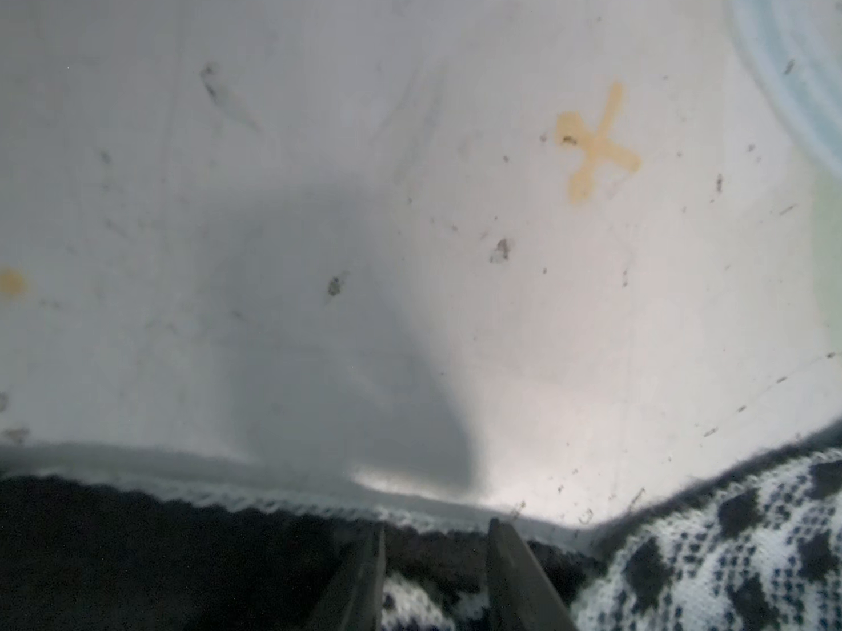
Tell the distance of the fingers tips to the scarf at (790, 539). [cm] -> approx 14.1 centimetres
